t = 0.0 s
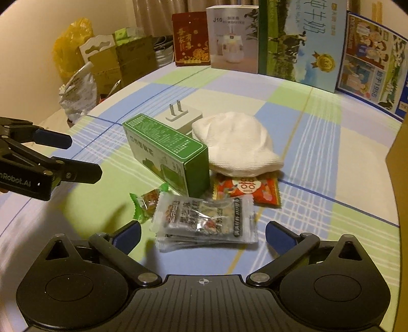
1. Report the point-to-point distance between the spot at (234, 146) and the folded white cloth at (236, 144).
roughly 3 mm
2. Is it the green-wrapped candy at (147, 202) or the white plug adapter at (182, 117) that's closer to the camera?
the green-wrapped candy
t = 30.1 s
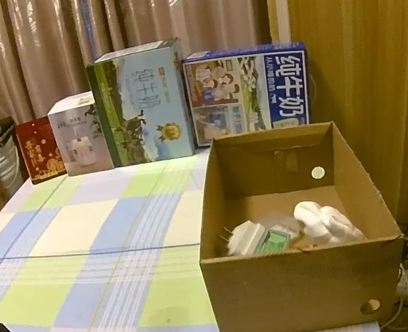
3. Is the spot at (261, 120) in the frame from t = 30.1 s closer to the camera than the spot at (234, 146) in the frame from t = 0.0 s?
no
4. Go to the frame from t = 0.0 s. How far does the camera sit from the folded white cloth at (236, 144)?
roughly 188 mm
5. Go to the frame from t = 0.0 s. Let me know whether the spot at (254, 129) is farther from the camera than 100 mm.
yes
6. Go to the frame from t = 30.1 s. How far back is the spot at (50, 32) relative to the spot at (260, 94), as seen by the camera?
roughly 859 mm
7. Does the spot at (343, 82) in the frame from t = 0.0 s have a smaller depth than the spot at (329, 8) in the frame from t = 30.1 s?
yes
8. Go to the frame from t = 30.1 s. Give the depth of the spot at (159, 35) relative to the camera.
roughly 1707 mm
